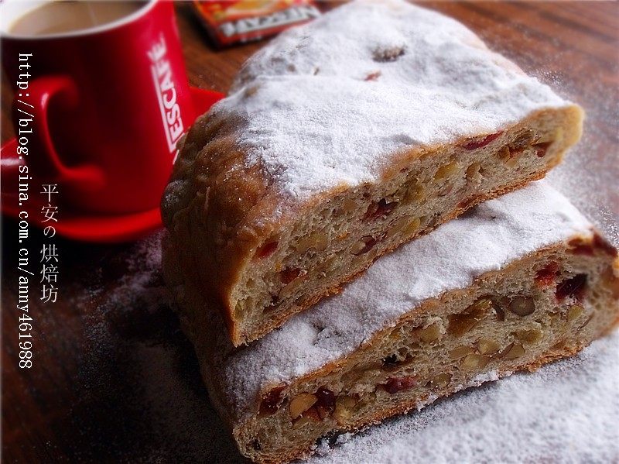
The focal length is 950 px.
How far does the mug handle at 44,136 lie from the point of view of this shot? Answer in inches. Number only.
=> 16.5
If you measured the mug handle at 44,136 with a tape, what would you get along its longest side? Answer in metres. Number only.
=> 0.052
